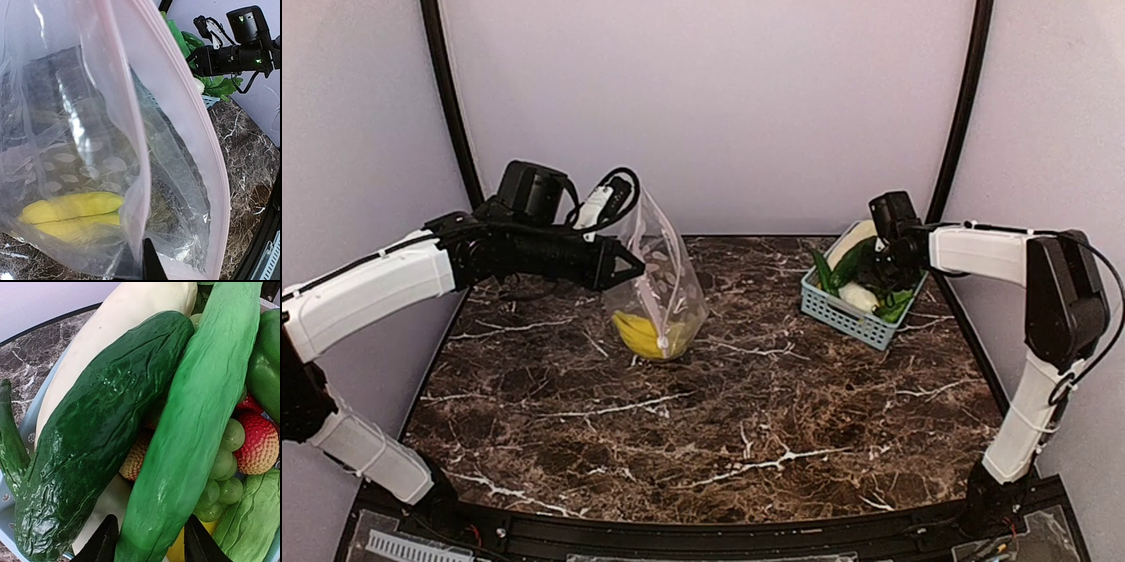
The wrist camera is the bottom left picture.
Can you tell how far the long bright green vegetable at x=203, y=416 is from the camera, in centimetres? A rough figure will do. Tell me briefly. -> Estimated at 8 centimetres.
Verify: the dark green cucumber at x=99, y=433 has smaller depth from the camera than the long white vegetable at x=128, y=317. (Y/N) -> Y
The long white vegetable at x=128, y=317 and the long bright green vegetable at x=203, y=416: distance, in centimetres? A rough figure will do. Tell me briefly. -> Best guess: 8 centimetres.
